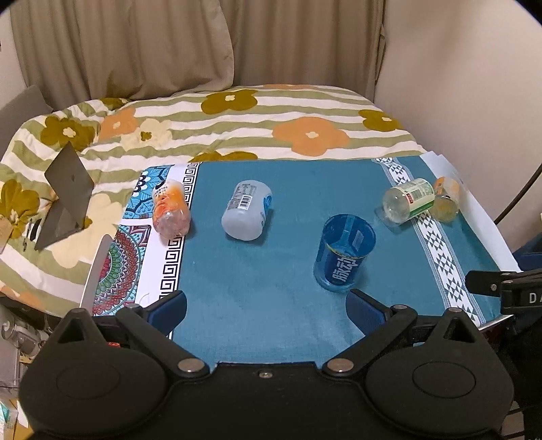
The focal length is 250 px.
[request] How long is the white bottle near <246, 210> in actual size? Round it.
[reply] 9 centimetres
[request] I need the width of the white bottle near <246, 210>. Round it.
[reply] 6 centimetres
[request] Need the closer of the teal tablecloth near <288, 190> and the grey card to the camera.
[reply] the teal tablecloth
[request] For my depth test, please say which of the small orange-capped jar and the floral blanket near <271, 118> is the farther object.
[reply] the floral blanket
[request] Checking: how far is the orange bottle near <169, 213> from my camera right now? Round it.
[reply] 34 centimetres
